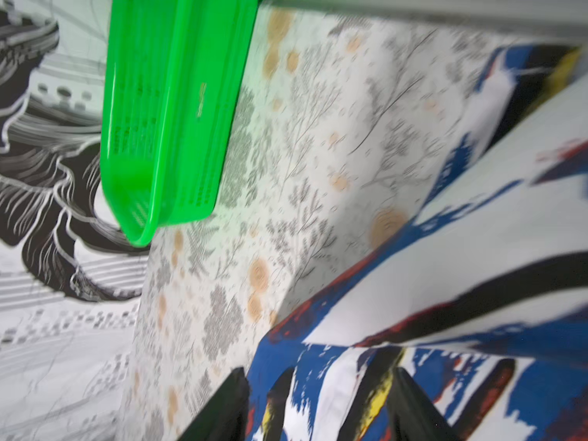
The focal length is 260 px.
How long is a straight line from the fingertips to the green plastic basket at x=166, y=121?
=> 287 mm
